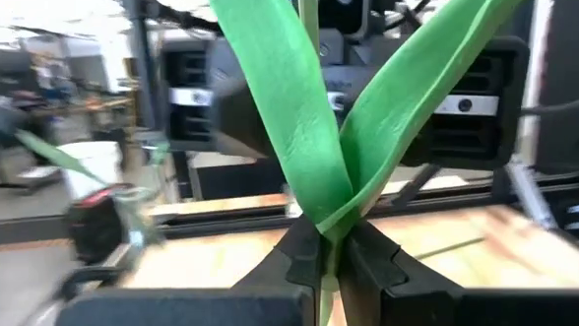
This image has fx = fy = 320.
* **camera range to the spot at 139,217 (cm):** 48.5
* **proximity winner the spot at 206,261 vs the spot at 335,242:** spot at 335,242
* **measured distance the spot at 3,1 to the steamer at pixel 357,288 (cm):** Not in view
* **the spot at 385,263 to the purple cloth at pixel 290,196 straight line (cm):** Purple cloth not found
* **green leaves pixel:** 306,114
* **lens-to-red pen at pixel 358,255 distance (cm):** Red pen not visible
